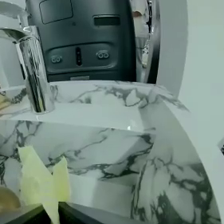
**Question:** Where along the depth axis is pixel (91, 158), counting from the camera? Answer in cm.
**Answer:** Along the camera's viewing axis, pixel (91, 158) is 20.1 cm out.

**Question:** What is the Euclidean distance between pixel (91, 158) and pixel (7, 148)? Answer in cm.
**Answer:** distance from pixel (91, 158) to pixel (7, 148) is roughly 22.1 cm

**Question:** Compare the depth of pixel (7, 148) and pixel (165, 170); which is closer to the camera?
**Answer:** Of pixel (7, 148) and pixel (165, 170), nearest the camera position is pixel (165, 170).

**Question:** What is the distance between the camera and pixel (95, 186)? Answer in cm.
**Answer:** The z-distance from the camera to pixel (95, 186) is 21.1 cm.

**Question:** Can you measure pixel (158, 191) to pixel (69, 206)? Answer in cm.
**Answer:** The segment joining pixel (158, 191) and pixel (69, 206) has a length of 10.0 cm.

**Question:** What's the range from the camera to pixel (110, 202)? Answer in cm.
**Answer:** Relative to the camera, pixel (110, 202) sits at a depth of 18.8 cm.

